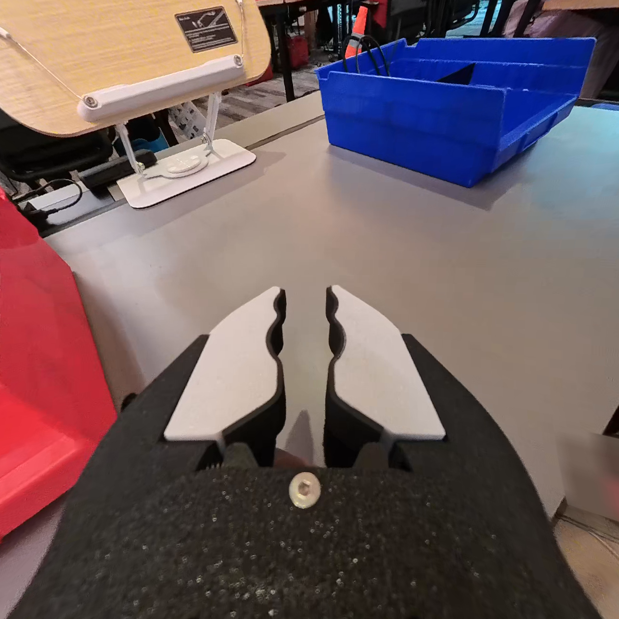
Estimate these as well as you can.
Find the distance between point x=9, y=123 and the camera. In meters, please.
1.143 meters.
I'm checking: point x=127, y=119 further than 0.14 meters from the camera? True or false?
True.
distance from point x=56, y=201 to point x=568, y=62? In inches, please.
31.4 inches.
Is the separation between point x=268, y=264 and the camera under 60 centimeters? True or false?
True.
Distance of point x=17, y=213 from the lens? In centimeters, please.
25.7 centimeters.
